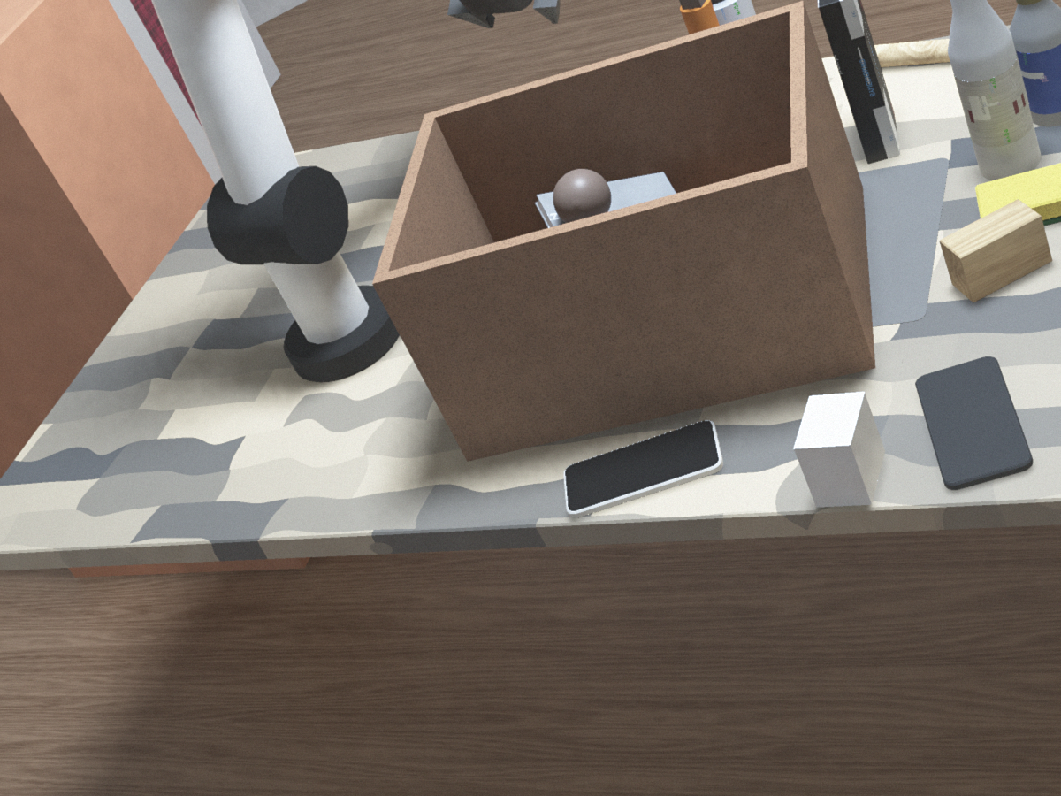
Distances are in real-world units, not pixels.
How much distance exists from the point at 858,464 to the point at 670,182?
1.617ft

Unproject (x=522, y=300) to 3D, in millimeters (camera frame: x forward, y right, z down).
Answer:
(1544, -7, -87)

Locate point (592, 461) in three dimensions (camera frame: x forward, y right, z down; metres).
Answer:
(1.587, 0.057, 0.058)

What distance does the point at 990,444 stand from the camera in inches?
55.36

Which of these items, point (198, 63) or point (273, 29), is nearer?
point (198, 63)

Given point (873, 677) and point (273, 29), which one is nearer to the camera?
point (873, 677)

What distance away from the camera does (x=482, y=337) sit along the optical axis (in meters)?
1.575

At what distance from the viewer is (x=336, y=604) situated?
8.582 ft

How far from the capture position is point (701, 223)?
1.471 m

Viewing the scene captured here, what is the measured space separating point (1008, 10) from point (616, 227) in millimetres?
1994

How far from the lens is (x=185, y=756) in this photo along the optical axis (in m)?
2.480

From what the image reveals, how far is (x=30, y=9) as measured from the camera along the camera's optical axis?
7.475 feet

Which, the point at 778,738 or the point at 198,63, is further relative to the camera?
the point at 778,738

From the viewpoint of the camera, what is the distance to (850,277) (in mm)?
1523

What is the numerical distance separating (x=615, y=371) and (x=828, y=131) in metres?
0.302

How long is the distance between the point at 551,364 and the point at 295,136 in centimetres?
253.7

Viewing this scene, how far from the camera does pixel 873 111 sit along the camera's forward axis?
5.804 ft
